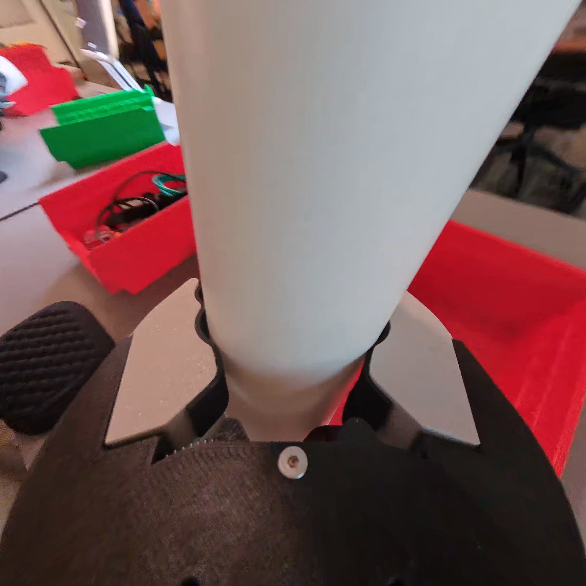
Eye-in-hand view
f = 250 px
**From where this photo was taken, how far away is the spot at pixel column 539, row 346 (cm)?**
24.3 centimeters

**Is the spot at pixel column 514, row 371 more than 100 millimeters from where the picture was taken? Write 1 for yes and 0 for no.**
1

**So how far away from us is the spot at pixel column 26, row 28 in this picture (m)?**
3.989 meters

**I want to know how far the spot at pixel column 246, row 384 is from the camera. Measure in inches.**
3.5 inches

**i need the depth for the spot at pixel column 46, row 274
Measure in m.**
0.438 meters

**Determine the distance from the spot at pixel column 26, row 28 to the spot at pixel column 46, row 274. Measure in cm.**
676.5 centimeters

